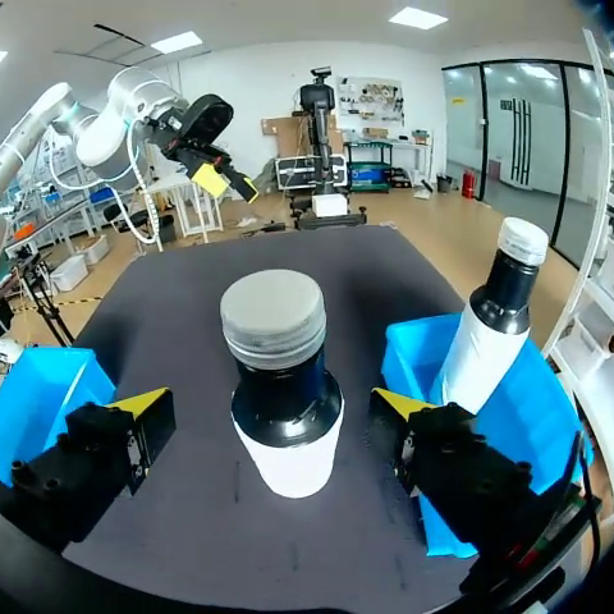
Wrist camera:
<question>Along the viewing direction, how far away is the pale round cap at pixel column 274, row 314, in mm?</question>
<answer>94 millimeters.</answer>
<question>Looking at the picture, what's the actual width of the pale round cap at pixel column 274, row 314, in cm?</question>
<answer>3.6 centimeters.</answer>
